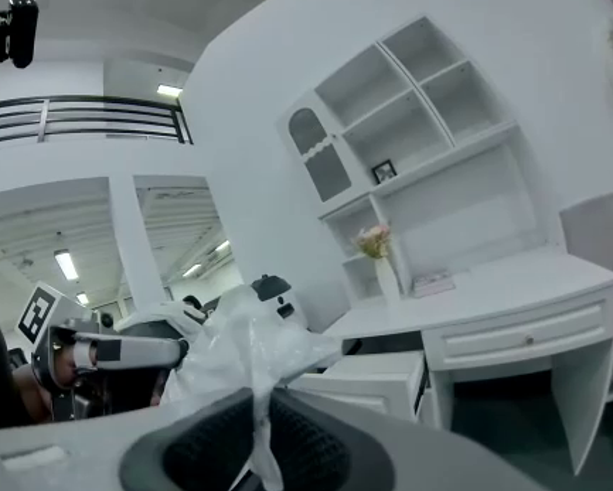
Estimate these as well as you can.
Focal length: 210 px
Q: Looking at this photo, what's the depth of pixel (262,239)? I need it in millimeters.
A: ~1873mm.
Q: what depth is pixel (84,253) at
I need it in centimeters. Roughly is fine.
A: ~231cm.
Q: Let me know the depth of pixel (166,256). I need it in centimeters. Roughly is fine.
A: ~369cm.
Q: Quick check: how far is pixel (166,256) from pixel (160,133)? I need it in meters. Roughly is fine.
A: ~2.45m.
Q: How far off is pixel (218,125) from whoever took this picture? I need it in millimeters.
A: ~2054mm.
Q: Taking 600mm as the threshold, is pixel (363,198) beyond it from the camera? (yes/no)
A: Yes.
